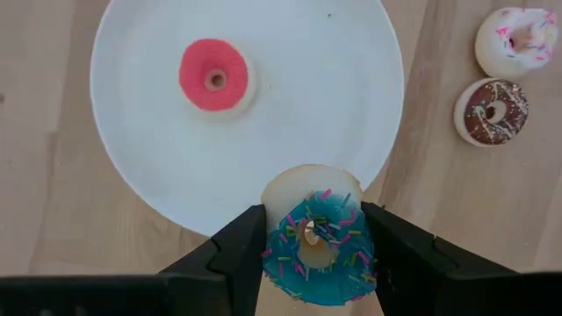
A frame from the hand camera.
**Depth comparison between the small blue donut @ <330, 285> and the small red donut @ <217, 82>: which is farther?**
small red donut

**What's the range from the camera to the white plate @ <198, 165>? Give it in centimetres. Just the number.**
19

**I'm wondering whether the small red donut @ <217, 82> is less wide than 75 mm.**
Yes

